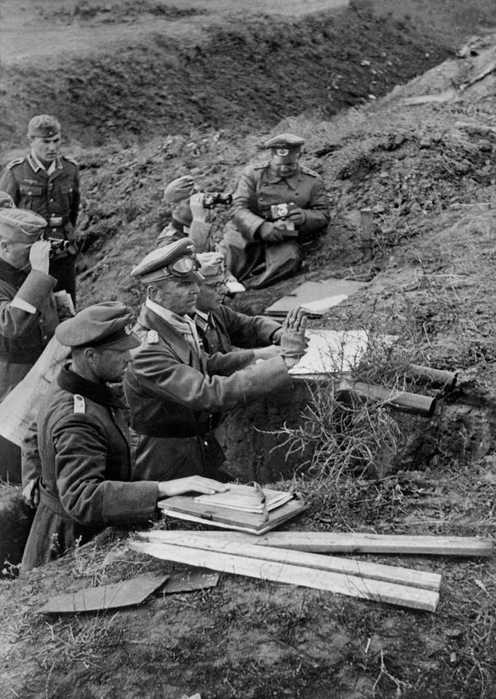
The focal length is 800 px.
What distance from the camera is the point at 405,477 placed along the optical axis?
13.1ft

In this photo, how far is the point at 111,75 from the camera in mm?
12984

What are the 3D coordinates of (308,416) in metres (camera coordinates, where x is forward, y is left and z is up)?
(4.41, -0.33, -0.37)

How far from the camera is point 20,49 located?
533 inches

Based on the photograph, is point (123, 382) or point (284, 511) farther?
point (123, 382)

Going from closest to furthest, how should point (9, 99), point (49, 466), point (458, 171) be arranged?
1. point (49, 466)
2. point (458, 171)
3. point (9, 99)

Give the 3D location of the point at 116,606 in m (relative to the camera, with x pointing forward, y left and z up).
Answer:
(3.13, 0.52, -1.01)

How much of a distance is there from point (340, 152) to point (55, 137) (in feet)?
11.3

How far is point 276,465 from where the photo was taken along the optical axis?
17.0 ft

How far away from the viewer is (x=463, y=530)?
3.49 m

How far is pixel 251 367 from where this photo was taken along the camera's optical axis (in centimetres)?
449

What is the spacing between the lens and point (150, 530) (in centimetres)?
360

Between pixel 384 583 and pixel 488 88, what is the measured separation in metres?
9.79

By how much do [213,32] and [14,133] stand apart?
12.1ft

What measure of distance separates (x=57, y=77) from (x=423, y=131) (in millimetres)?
6674

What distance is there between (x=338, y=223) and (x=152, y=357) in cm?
445

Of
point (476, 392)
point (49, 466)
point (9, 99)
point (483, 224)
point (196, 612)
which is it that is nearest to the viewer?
point (196, 612)

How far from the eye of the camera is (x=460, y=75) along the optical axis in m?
12.5

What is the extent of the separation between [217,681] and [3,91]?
1214 centimetres

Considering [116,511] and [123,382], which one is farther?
[123,382]

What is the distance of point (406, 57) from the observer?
44.7 ft

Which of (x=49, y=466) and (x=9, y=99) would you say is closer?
(x=49, y=466)

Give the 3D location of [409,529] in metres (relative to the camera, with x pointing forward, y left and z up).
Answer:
(3.53, -0.72, -0.80)
